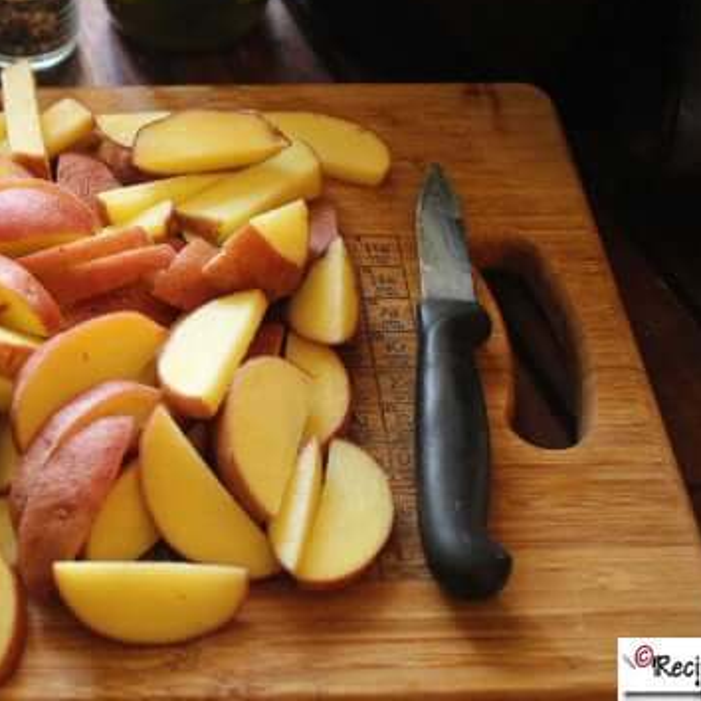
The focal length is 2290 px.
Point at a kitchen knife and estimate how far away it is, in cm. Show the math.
Pixel: (450, 406)
Opposite edges: (434, 165), (466, 597)
Apparent span = sqrt((466 - 434)**2 + (597 - 165)**2) = 433 px
True span ~ 15.4 cm
Distance = focal length * true span / apparent span = 2290 * 15.4 / 433 = 81.4 cm
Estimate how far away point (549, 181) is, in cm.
95.5
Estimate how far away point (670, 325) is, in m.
0.931
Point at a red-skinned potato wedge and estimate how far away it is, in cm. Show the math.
Pixel: (151, 599)
Opposite edges: (58, 593), (244, 602)
Apparent span = sqrt((244 - 58)**2 + (602 - 593)**2) = 186 px
True span ~ 6.3 cm
Distance = focal length * true span / apparent span = 2290 * 6.3 / 186 = 77.6 cm
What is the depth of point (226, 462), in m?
0.810
